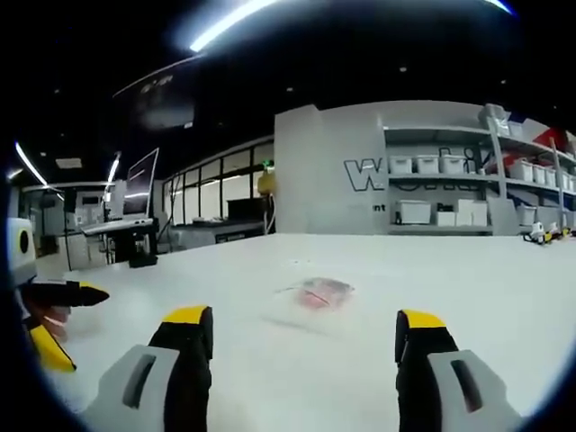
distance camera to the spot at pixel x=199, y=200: 4753 millimetres.
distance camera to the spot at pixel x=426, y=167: 1734 millimetres.
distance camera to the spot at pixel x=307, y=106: 2618 millimetres.
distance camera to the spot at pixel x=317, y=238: 910 millimetres.
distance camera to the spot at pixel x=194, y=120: 476 millimetres.
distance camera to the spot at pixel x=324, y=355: 152 millimetres.
